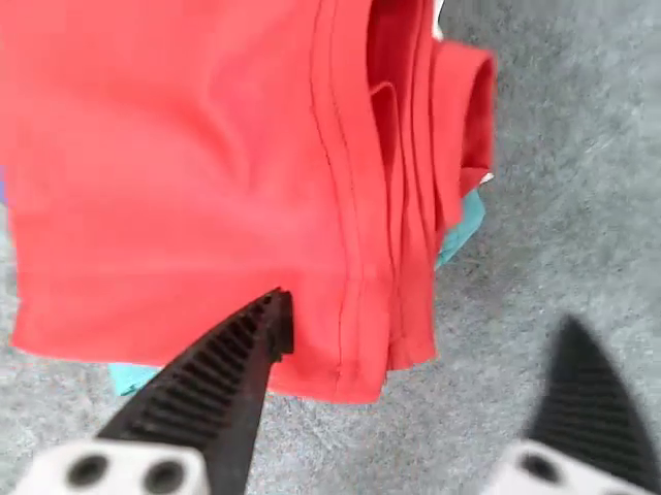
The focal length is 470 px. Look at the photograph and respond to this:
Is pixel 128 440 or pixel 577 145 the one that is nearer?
pixel 128 440

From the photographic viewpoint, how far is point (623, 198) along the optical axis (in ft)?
0.69

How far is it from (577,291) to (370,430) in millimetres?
128

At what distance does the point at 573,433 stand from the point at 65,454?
0.08 metres

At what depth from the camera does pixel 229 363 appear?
10.2 centimetres

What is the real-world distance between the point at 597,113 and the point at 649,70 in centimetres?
2.6

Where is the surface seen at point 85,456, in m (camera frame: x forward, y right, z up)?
(0.074, -0.038, -0.034)

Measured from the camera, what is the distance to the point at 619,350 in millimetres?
231

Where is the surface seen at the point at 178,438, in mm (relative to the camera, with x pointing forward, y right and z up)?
(82, -25, -35)

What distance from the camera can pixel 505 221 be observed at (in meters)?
0.22

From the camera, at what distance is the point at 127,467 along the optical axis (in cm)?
7.2

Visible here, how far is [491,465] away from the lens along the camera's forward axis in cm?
25.6

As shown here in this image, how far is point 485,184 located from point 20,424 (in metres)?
0.29

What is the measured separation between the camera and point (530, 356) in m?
0.24

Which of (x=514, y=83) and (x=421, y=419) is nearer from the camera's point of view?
(x=514, y=83)

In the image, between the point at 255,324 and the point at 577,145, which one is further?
the point at 577,145

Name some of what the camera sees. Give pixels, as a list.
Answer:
- folded red cotton shirt (187, 166)

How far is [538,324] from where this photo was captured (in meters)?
0.23
